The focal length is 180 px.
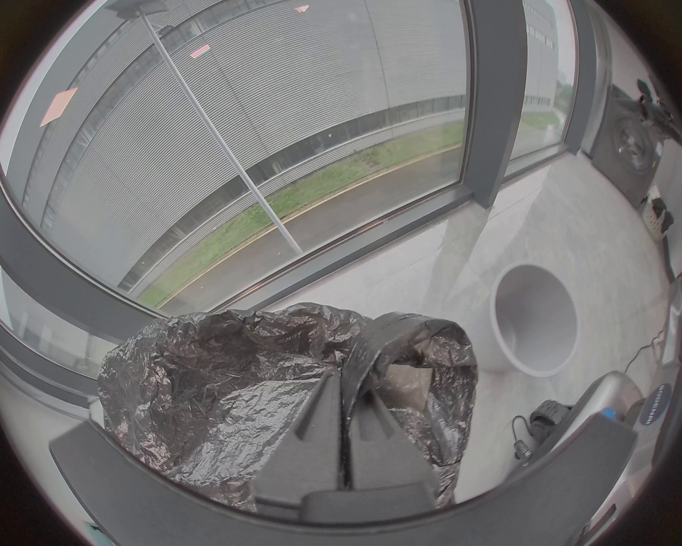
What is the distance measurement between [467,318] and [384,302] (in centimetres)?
25.4

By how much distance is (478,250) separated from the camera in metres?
0.55

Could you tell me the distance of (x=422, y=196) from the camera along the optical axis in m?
0.67

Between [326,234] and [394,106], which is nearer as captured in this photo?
[394,106]

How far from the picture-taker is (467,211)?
0.65 meters

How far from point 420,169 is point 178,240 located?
81.6 cm

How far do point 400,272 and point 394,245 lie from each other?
0.12 metres

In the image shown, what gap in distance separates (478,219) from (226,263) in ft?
3.08

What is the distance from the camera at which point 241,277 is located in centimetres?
61.3

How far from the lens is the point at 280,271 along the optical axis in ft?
2.16

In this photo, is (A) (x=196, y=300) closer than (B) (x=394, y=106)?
No

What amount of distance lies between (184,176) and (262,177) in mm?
190

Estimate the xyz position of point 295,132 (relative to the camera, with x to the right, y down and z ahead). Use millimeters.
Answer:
(-108, -330, 359)

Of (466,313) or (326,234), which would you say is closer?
(466,313)

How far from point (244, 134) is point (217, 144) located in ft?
0.21

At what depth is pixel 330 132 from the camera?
0.39 m

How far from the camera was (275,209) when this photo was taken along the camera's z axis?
1.623 ft

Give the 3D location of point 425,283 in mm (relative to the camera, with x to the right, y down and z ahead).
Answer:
(265, 30, 559)

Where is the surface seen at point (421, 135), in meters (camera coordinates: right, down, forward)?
(0.250, -0.438, 0.474)

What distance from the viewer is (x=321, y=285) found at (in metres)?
0.65

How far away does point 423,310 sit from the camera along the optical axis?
0.53 m
